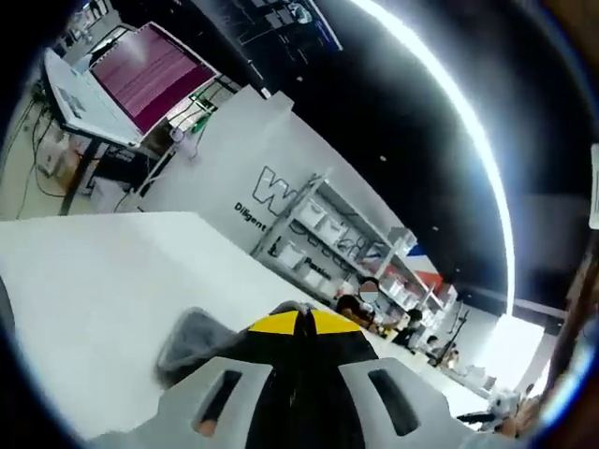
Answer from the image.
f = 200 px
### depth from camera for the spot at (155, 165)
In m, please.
about 1.745 meters

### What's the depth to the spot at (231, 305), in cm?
about 36.6 centimeters

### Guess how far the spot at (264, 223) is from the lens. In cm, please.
about 274.0 centimeters

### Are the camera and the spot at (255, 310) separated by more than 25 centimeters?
yes

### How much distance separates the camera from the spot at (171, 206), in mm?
about 2192 millimeters

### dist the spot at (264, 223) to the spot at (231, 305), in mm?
about 2413 millimeters

